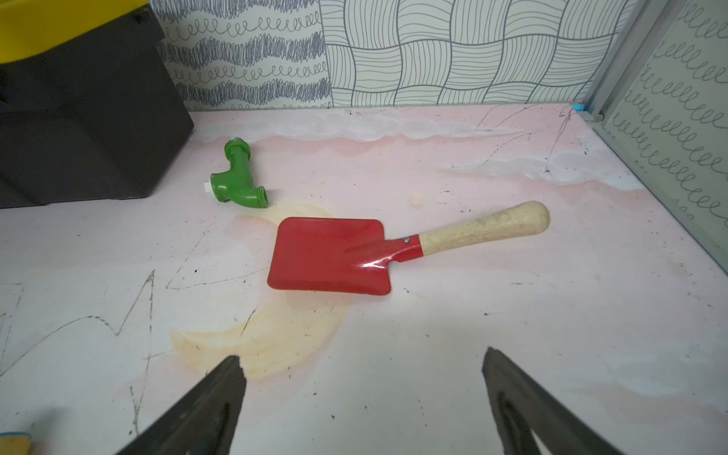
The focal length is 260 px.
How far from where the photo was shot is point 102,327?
0.619ft

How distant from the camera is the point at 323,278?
0.624ft

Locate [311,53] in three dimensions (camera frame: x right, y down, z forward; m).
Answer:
(-0.070, -0.226, 0.365)

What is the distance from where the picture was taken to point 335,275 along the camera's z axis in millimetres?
192

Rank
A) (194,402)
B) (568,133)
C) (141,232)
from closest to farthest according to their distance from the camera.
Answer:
(194,402) < (141,232) < (568,133)

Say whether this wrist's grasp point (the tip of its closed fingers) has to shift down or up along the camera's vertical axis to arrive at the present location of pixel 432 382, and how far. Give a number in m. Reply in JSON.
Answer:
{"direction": "down", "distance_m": 0.040}

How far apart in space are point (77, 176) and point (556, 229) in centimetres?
45.1

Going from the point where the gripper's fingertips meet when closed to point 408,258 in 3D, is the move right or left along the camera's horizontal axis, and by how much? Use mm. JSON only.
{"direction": "right", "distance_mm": 38}

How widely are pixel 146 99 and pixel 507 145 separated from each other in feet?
1.334

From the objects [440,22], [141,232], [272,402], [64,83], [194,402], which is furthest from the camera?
[440,22]

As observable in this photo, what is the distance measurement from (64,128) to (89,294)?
0.129 metres

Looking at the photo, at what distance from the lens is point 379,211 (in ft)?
0.812

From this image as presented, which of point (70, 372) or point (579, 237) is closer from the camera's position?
point (70, 372)

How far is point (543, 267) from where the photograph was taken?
20.0 cm

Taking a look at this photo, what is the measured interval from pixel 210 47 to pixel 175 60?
0.064 m

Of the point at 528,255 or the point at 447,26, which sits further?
the point at 447,26

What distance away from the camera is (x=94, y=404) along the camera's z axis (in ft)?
0.518

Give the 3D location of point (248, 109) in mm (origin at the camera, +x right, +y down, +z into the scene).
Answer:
(-190, -180, 434)

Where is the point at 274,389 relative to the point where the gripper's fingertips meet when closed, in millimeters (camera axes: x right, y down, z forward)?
(-54, 46, 63)

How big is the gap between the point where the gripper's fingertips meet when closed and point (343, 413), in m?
0.076

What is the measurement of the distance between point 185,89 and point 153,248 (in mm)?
305

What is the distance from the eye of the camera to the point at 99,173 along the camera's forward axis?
0.806ft

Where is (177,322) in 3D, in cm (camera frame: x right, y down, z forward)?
(-13.5, 6.9, 18.8)

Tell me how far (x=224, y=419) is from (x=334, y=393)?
8.5 cm

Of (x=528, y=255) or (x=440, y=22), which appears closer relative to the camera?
(x=528, y=255)

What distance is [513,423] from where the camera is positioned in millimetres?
81

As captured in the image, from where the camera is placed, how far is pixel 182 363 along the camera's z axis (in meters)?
0.170
